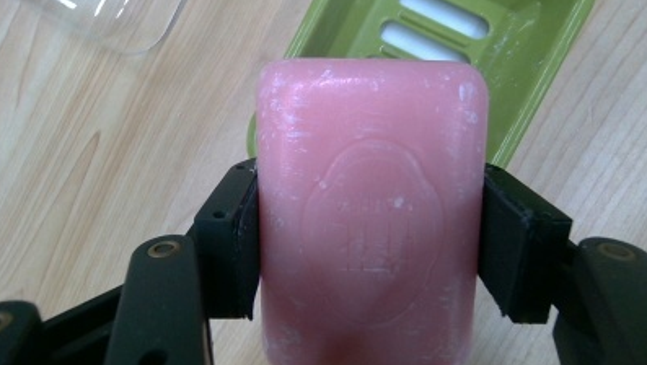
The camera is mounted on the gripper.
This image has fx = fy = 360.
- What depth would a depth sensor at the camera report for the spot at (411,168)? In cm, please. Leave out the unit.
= 7.0
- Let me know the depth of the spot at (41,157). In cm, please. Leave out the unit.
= 18.9
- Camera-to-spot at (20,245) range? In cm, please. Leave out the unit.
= 19.0
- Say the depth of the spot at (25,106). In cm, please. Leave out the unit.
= 19.0
